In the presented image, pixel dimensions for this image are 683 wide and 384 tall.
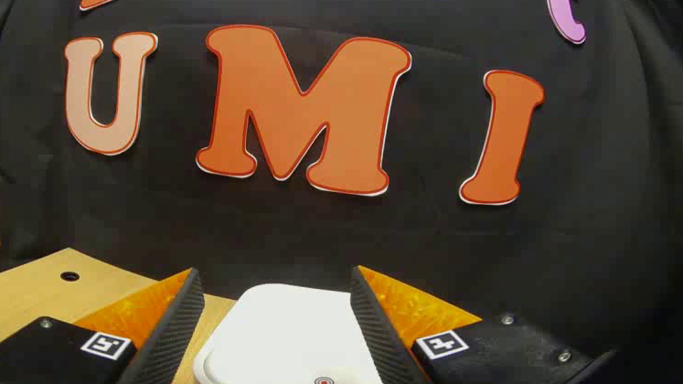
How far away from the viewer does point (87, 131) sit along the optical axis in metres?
0.459

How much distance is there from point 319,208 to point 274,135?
0.567ft

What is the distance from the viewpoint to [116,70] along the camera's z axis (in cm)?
41.4

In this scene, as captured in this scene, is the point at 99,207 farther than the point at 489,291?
No

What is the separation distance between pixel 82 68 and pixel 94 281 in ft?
1.989

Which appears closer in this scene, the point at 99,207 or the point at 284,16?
the point at 284,16

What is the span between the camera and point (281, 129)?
47.9 cm

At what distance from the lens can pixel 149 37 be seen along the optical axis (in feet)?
1.292

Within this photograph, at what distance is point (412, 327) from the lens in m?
0.097

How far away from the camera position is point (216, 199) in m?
0.532

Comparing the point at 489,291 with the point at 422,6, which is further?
the point at 489,291

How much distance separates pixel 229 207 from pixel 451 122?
0.455 meters

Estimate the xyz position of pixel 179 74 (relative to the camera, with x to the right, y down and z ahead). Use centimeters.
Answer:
(-28.6, -23.8, 43.0)

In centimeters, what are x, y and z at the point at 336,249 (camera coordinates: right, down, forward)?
(-0.7, 13.2, 59.0)

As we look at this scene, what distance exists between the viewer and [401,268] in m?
0.625

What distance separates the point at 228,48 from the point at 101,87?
31.3 centimetres

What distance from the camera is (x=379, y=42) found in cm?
43.4

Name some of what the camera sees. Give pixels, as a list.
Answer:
- white desktop bin (295, 368)
